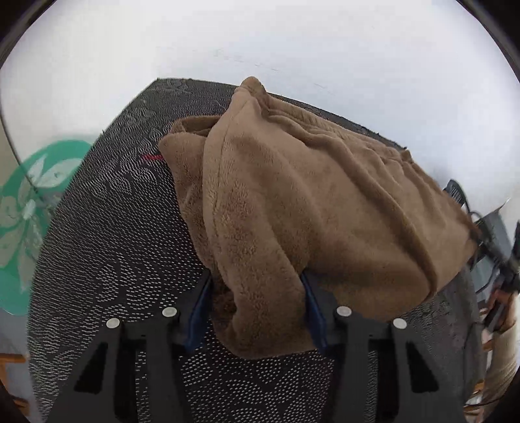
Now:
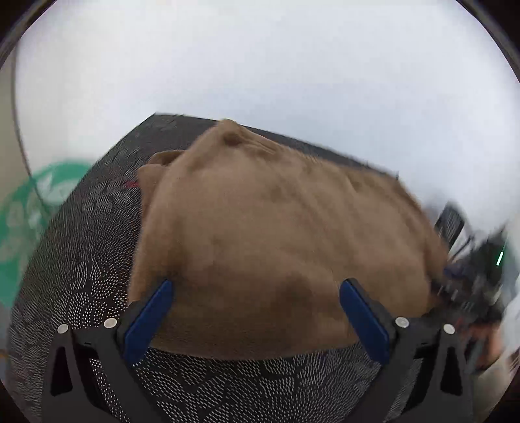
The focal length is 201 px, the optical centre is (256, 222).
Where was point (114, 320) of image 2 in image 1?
on the gripper
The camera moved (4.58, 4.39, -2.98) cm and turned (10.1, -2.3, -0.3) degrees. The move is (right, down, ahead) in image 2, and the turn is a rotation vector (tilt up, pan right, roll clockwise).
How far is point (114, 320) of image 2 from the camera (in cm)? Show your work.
Same point in image 1: it moves with the camera, so can't triangulate
Depth ≈ 6.2 cm
